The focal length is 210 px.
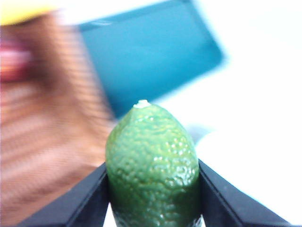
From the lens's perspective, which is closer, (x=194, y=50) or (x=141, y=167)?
(x=141, y=167)

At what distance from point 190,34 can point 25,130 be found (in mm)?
308

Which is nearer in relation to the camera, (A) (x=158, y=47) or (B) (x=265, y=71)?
(A) (x=158, y=47)

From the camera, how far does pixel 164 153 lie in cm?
9.1

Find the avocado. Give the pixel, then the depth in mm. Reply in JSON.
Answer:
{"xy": [153, 165], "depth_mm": 89}

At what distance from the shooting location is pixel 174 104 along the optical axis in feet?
1.14

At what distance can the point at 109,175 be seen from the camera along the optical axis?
10.0cm

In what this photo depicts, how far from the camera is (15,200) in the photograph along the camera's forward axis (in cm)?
25.0

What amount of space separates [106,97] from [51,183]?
0.438 ft

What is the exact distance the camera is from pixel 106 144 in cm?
10.9

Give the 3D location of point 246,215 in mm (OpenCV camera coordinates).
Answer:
(30, 33, 70)

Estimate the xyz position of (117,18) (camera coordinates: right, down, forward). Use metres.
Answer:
(-0.062, -0.158, 0.357)

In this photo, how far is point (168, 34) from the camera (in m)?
0.38

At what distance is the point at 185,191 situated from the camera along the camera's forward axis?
90mm

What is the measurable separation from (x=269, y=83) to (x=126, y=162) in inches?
16.29

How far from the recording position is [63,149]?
27.8 cm

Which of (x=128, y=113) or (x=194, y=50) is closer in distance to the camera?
(x=128, y=113)

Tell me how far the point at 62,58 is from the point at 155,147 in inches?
8.43
